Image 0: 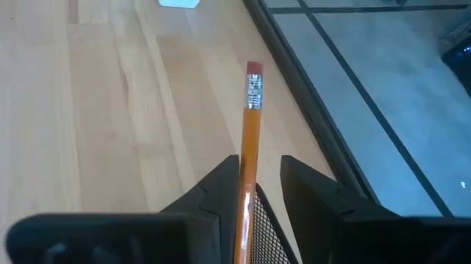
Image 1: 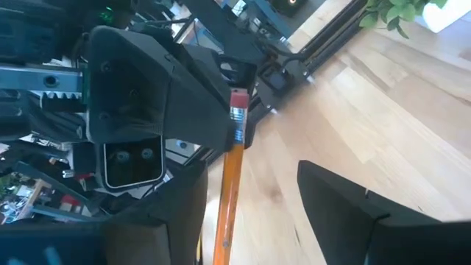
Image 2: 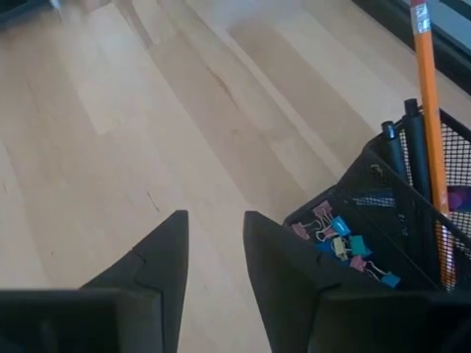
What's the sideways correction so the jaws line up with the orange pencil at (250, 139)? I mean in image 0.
0.4cm left.

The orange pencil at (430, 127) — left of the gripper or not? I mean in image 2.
No.

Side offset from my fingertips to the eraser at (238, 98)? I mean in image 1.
0.9cm left.

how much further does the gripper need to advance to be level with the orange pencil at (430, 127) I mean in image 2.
Approximately 8.2cm.

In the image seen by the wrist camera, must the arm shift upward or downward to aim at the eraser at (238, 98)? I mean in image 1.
Up.

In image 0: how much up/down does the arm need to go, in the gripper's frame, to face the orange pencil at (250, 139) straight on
1.6cm up.

